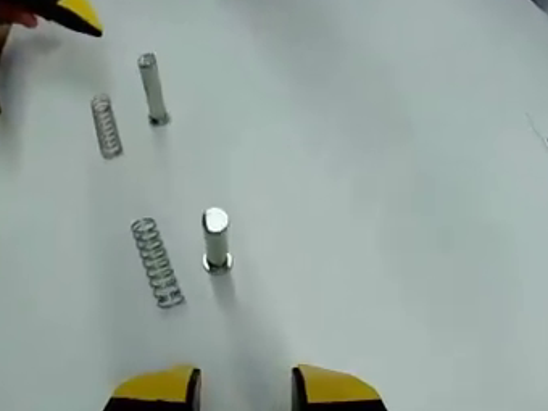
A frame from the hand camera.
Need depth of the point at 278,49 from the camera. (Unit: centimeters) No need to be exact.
30 centimetres
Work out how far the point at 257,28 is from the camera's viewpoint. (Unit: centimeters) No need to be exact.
31 centimetres
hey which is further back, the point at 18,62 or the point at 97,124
the point at 18,62
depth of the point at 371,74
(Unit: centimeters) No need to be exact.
30 centimetres
